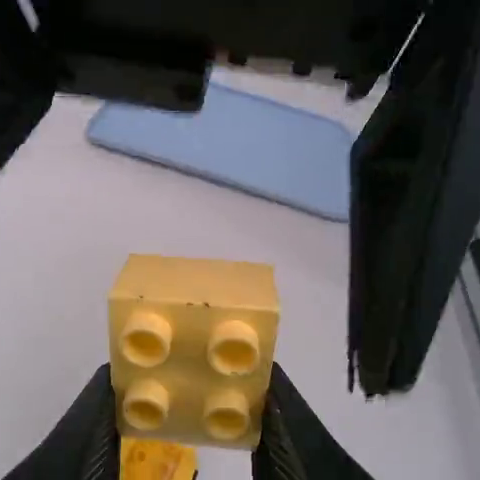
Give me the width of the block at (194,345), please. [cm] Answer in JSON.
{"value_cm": 3.3}
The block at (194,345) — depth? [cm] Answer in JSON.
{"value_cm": 7.7}
